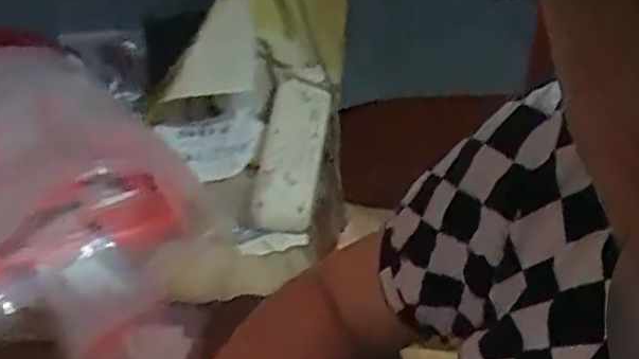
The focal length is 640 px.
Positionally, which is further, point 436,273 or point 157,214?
point 157,214

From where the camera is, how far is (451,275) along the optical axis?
348 millimetres

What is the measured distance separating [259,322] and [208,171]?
29.1cm

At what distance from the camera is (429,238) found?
13.98 inches

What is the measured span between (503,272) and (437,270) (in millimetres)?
51

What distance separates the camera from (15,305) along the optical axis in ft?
1.68

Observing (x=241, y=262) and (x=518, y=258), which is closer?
(x=518, y=258)

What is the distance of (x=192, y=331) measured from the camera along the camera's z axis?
518mm

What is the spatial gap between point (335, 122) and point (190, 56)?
0.597 feet

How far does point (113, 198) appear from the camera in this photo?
62.3 cm

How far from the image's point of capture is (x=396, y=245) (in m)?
0.38

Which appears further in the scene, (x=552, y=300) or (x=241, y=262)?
(x=241, y=262)

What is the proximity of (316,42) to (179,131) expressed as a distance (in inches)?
7.45

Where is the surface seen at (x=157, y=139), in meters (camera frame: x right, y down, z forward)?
(-0.187, -0.046, 0.733)

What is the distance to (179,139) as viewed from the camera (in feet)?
2.44

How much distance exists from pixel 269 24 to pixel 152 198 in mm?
247

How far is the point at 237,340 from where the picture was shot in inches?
16.66

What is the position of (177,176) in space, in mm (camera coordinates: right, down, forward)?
(-150, -3, 671)

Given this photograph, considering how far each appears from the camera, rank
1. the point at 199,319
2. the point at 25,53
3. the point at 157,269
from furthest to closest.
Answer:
the point at 25,53 → the point at 157,269 → the point at 199,319

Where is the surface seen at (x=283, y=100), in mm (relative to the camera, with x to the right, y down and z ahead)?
(-40, -87, 696)

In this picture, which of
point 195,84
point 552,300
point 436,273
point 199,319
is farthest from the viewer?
point 195,84

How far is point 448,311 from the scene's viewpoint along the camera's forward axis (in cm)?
36.7

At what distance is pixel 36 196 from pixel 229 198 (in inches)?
7.42
